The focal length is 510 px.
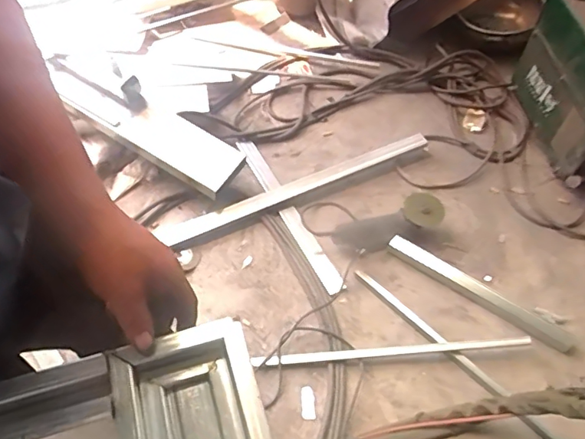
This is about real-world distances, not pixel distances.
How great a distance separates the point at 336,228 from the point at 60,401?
113.1 centimetres

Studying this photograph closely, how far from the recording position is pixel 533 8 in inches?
79.88

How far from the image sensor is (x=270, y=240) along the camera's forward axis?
1.471 meters

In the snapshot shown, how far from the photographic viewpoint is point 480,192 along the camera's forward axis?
1.616 m

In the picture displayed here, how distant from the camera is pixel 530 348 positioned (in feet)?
4.272

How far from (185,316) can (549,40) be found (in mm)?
1611

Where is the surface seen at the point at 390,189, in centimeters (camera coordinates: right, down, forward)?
(30.6, -9.3, 160.8)

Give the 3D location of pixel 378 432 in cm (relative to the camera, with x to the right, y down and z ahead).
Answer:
(19.4, 48.2, 116.7)

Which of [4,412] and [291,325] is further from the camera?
[291,325]

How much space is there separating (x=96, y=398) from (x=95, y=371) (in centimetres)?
2.5

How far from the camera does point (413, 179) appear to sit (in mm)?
1644

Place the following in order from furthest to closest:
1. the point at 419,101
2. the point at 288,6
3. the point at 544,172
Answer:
the point at 288,6 → the point at 419,101 → the point at 544,172

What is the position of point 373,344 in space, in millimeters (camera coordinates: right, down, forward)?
(201, 313, 1289)

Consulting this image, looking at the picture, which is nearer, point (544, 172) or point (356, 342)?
point (356, 342)

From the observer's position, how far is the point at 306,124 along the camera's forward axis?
1.793 meters

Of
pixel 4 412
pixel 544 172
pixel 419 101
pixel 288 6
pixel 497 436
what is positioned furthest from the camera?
pixel 288 6

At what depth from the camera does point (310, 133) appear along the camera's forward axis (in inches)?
68.58

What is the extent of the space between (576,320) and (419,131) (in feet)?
2.563

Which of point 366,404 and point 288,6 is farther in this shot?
point 288,6

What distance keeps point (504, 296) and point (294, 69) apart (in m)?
1.117

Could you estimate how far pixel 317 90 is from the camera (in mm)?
1850

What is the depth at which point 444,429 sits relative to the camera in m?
1.169

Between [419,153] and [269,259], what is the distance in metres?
0.637
